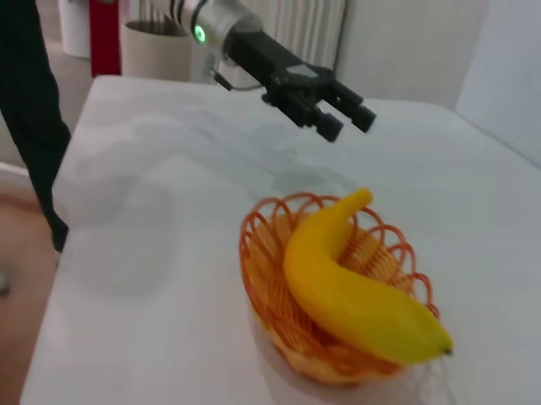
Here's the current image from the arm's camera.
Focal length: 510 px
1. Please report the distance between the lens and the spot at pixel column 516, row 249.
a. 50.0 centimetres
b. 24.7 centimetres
a. 50.0 centimetres
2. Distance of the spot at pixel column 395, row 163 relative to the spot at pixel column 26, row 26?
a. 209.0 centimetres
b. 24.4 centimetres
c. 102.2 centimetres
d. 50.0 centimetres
c. 102.2 centimetres
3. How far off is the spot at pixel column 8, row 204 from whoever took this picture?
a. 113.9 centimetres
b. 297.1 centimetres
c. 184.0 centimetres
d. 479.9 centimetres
c. 184.0 centimetres
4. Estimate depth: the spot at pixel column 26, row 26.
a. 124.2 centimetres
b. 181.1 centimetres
a. 124.2 centimetres
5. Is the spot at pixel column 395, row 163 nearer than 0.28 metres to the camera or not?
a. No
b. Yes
a. No
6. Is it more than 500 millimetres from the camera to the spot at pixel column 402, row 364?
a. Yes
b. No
b. No
